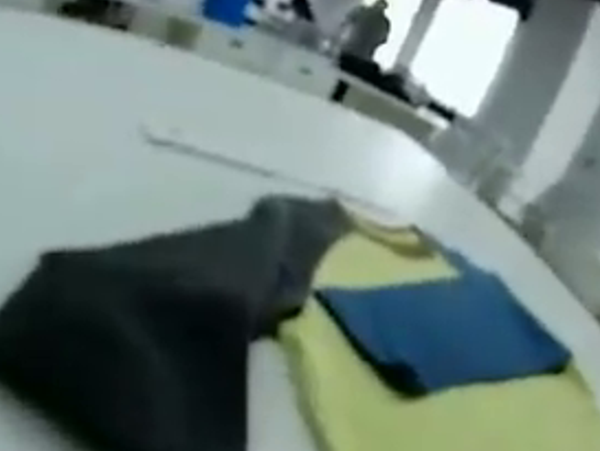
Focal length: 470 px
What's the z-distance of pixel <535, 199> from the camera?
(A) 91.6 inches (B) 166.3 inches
B
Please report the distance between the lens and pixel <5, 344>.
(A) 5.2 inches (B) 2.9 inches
A
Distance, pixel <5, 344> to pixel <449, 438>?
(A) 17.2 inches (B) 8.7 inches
B
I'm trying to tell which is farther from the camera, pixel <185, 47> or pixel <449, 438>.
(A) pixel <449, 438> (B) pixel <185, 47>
B
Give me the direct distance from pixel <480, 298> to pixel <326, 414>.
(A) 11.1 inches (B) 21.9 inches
A
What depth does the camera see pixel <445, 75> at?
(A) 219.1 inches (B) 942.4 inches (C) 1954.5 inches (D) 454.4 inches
A
